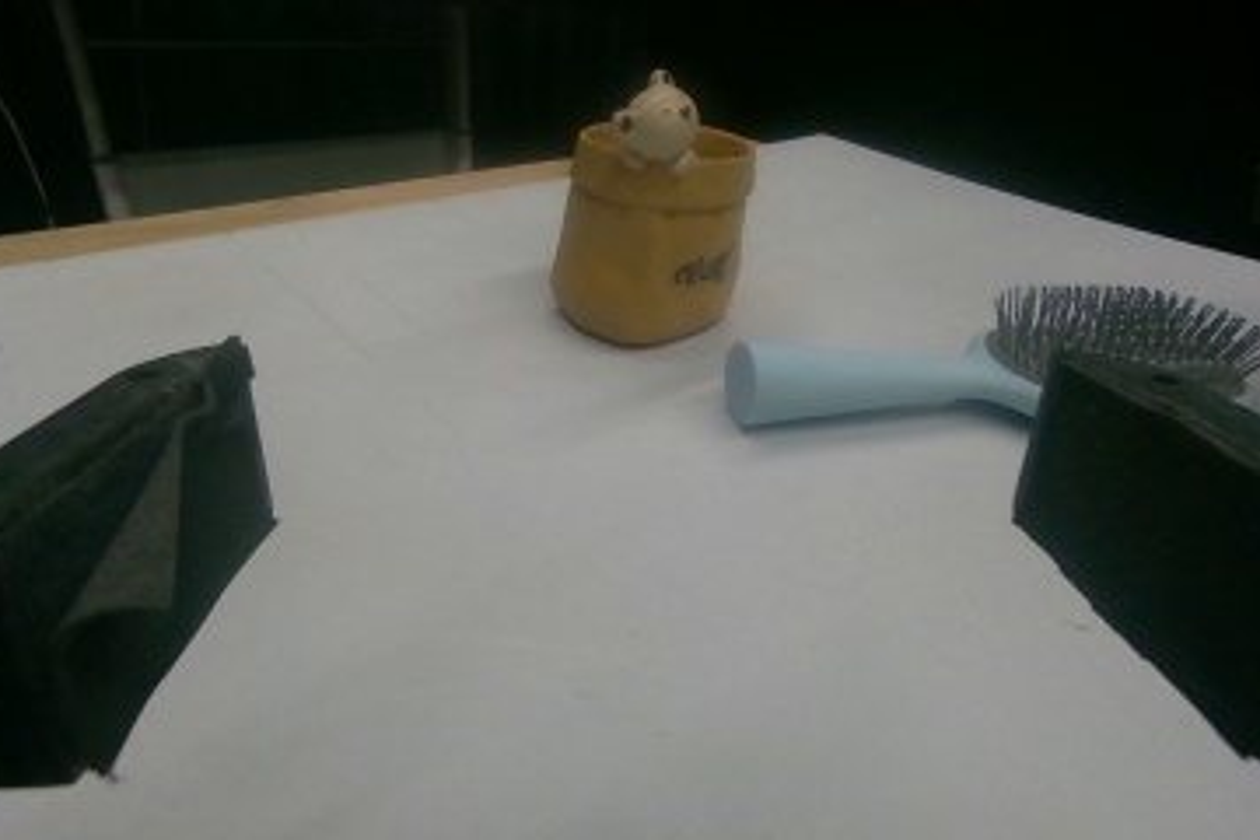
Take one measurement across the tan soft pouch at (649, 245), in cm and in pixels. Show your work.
Real size ≈ 7.3 cm
Edge pixels: (632, 343), (664, 164)
Apparent size = √((664 − 632)² + (343 − 164)²) = 182 px
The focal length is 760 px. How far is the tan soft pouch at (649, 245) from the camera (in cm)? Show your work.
Depth = focal length × real size ÷ apparent size = 760 × 7.3 ÷ 182 = 30.5 cm
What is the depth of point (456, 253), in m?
0.400
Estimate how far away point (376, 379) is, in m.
0.287
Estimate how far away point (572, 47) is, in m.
2.043
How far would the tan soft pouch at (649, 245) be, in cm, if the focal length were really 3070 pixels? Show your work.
Depth = focal length × real size ÷ apparent size = 3070 × 7.3 ÷ 182 = 123.1 cm
